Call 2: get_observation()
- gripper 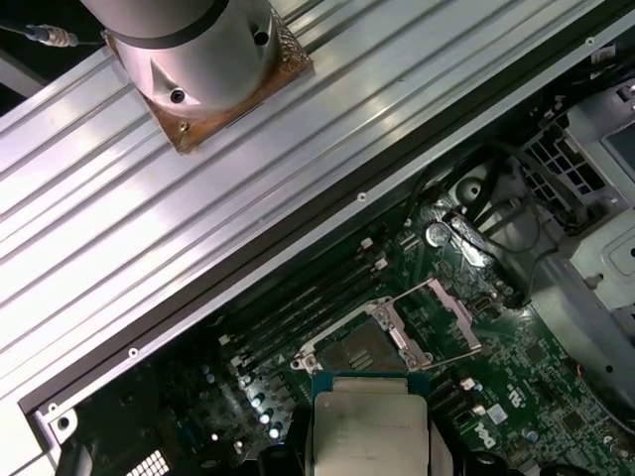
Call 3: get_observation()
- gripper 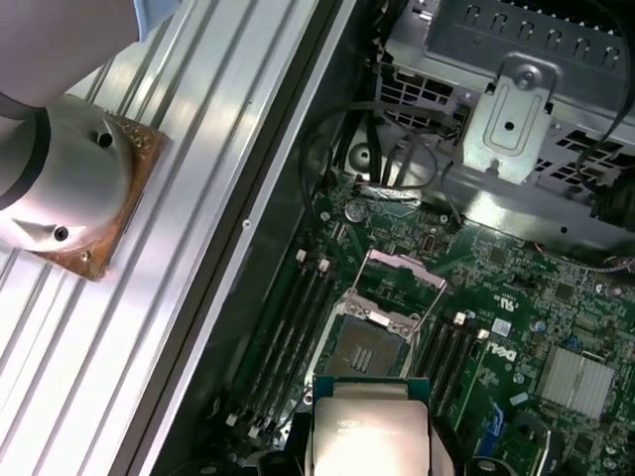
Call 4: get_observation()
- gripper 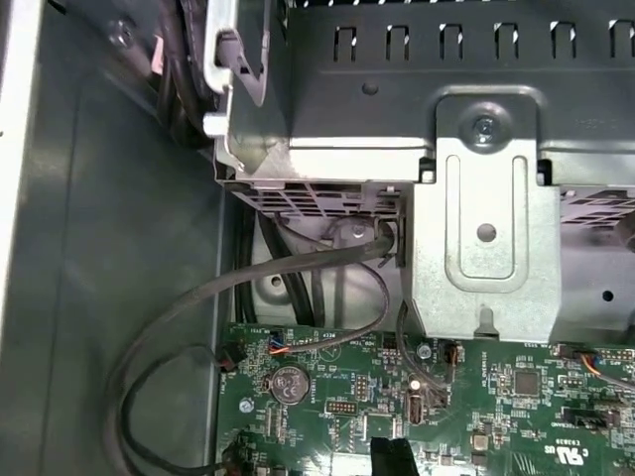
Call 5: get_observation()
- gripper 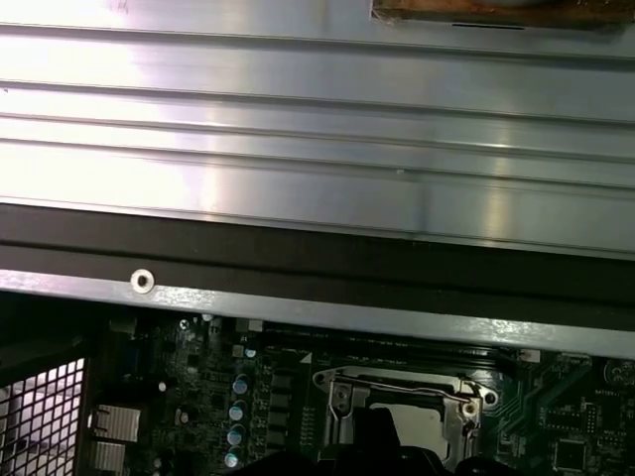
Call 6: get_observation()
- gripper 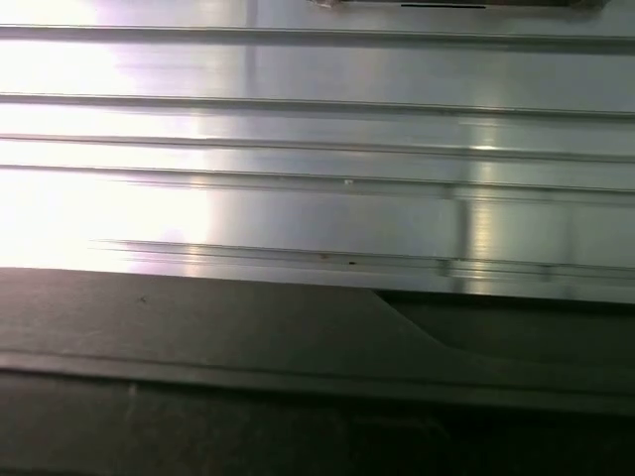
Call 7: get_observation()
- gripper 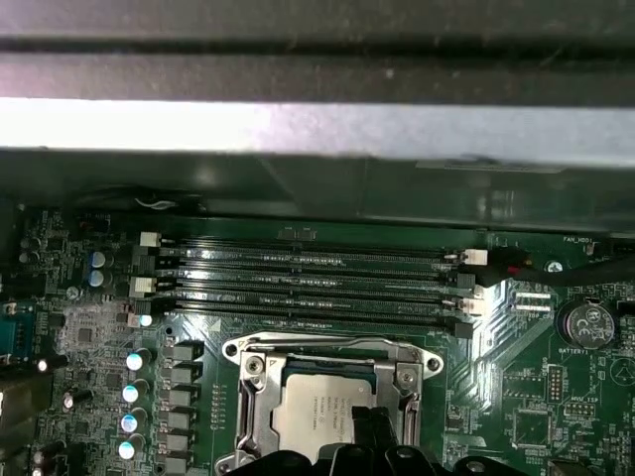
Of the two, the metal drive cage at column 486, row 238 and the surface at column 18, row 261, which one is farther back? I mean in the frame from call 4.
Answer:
The metal drive cage at column 486, row 238
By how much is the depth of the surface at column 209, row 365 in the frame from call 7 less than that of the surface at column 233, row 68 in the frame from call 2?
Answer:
153 mm
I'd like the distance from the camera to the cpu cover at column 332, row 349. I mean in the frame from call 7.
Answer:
Approximately 182 mm
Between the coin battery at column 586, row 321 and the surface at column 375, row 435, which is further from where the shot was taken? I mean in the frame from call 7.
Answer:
The coin battery at column 586, row 321
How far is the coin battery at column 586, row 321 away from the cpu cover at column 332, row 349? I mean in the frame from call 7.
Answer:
Approximately 112 mm
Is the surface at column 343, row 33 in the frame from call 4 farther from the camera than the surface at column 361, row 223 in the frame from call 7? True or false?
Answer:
False
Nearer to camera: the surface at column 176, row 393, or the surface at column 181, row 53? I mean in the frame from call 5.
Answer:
The surface at column 176, row 393
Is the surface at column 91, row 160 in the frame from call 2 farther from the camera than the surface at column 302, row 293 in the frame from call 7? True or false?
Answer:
True
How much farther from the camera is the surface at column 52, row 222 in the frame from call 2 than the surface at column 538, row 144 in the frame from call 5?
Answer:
138 mm
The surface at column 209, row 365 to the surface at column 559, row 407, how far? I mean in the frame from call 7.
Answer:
Approximately 161 mm
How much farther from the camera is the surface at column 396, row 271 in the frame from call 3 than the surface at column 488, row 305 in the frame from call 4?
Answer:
204 mm
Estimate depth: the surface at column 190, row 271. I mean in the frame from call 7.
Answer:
Approximately 189 mm
